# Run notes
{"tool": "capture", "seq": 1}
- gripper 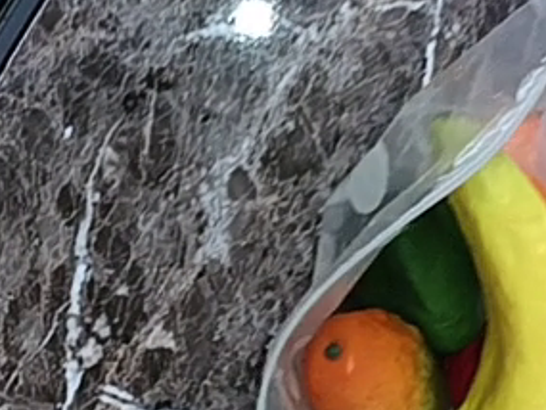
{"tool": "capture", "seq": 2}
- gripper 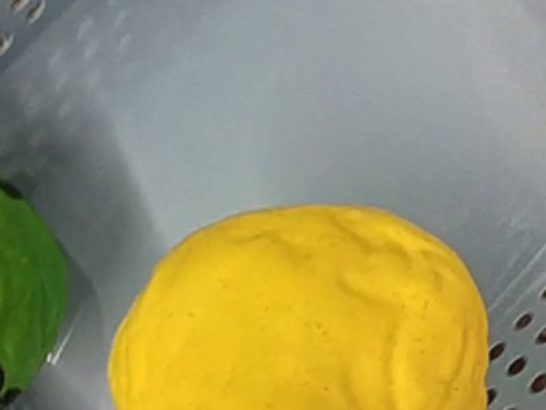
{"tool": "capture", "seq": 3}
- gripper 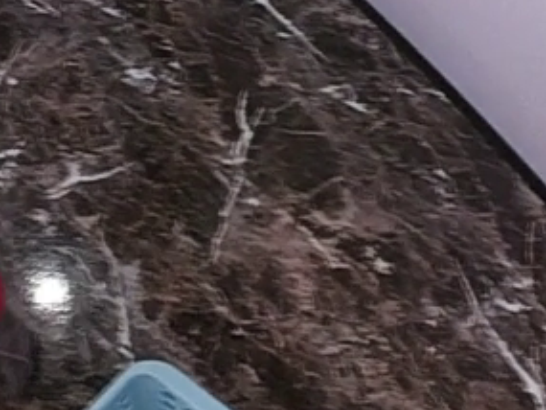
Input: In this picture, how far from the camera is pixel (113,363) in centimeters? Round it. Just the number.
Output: 42
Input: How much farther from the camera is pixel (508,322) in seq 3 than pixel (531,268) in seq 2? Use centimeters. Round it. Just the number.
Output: 23
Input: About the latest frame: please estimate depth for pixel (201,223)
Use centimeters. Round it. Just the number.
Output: 49
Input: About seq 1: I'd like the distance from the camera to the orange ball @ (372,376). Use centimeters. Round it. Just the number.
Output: 25
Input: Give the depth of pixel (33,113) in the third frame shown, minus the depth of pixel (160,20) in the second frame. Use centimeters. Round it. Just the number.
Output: 30
